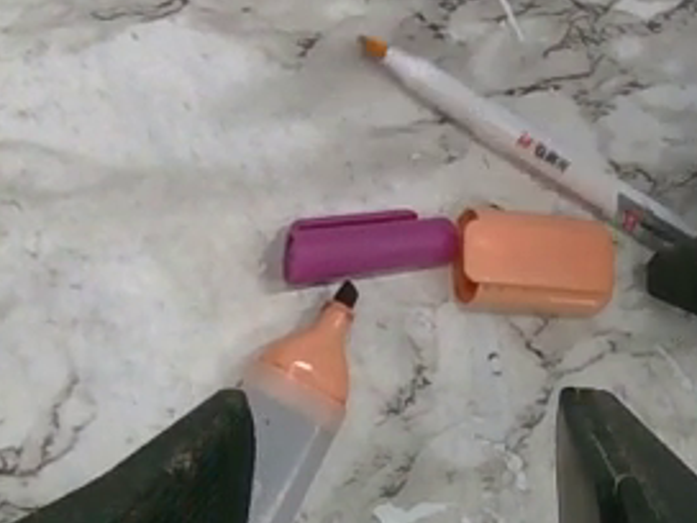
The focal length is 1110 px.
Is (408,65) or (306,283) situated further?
(408,65)

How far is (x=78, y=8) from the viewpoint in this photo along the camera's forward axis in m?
0.243

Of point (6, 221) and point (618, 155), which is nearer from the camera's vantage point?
point (6, 221)

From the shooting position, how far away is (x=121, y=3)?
9.70 inches

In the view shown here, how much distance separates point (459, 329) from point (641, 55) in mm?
97

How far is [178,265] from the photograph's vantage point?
0.243 m

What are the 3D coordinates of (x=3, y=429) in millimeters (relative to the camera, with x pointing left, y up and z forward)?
(67, -33, 225)

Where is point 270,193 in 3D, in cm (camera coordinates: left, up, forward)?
(1.7, 1.5, 25.3)

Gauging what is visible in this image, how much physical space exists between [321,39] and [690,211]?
113 mm

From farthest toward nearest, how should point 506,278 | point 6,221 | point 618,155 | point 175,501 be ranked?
point 618,155
point 506,278
point 6,221
point 175,501

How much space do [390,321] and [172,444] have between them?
0.464ft

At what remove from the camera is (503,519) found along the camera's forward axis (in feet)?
0.868

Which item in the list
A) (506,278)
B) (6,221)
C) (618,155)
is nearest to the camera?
(6,221)

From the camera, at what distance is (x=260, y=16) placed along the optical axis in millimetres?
258

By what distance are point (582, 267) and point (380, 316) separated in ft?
0.164

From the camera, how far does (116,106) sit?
24.3cm

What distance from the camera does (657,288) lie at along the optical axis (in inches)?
10.90

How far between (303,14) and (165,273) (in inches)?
2.75

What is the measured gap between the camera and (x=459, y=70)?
27.7cm

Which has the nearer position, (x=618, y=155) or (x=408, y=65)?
(x=408, y=65)

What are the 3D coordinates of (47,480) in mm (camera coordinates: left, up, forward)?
(59, -44, 227)

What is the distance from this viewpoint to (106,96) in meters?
0.242

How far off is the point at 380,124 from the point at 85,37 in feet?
0.227
